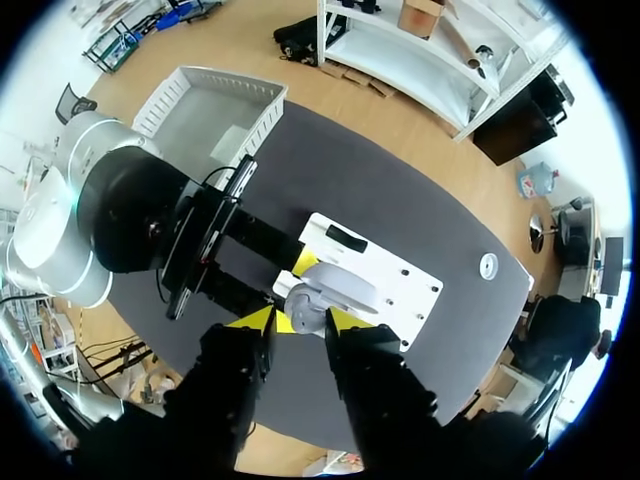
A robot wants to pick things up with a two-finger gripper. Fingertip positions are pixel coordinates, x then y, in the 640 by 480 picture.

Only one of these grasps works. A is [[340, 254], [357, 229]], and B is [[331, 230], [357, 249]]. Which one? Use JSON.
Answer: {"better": "A", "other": "too_narrow"}

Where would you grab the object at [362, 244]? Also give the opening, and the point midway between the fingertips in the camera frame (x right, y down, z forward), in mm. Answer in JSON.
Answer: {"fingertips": [[339, 250], [349, 229]], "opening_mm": 42, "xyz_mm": [63, 12, 359]}

